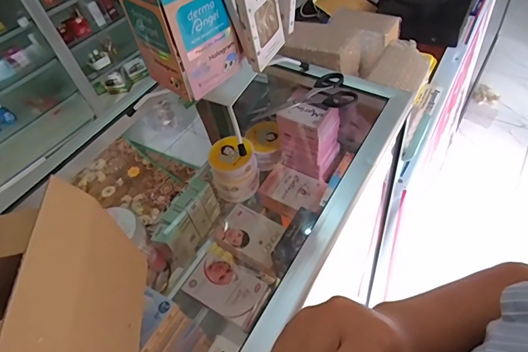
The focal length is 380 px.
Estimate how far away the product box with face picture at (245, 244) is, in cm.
63.9
